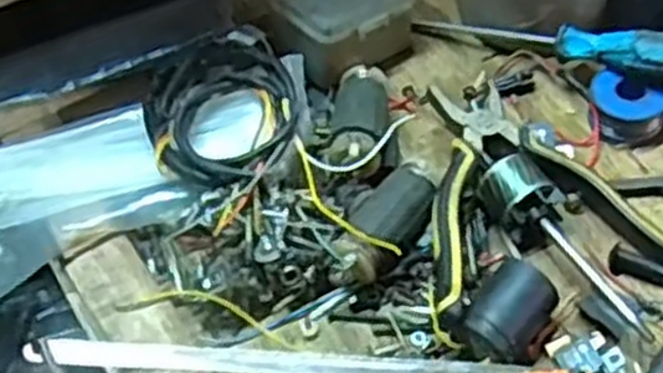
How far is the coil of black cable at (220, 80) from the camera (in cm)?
59.7
